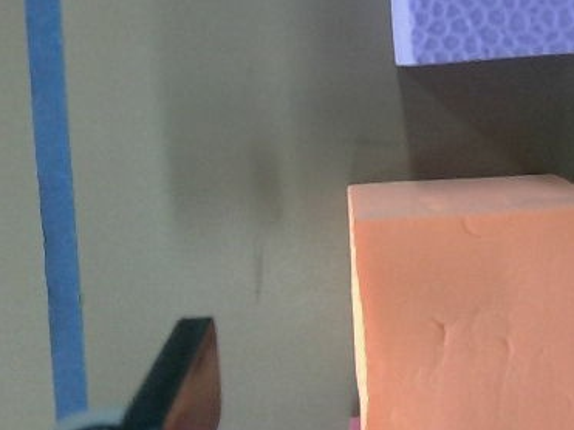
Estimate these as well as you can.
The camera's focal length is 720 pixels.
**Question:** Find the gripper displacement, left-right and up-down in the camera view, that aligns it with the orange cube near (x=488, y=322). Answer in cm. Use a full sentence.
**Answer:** The sideways and vertical offset from the gripper's axis to the orange cube near (x=488, y=322) is 1.1 centimetres to the right and 0.6 centimetres up.

